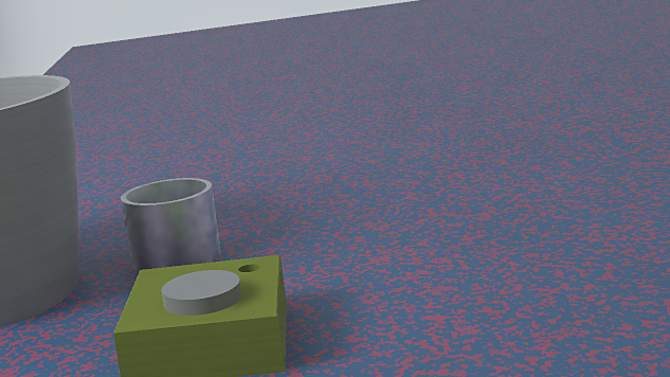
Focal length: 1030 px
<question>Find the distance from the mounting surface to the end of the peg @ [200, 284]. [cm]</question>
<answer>about 0.6 cm</answer>
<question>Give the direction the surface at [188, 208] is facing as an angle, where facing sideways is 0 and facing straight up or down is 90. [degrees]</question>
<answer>about 0°</answer>
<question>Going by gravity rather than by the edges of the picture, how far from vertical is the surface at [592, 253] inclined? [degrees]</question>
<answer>about 90°</answer>
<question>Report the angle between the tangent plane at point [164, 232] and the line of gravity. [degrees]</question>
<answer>about 0°</answer>
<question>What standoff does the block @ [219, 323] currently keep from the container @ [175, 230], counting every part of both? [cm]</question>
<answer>about 5.4 cm</answer>
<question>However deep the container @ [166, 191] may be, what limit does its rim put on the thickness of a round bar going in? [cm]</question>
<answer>about 4.0 cm</answer>
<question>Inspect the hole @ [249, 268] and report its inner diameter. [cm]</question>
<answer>about 0.9 cm</answer>
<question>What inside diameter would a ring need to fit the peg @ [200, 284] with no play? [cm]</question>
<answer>about 3.0 cm</answer>
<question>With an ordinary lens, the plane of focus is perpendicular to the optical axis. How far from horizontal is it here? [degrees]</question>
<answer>about 74°</answer>
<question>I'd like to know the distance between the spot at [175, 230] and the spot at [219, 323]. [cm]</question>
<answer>about 12.2 cm</answer>
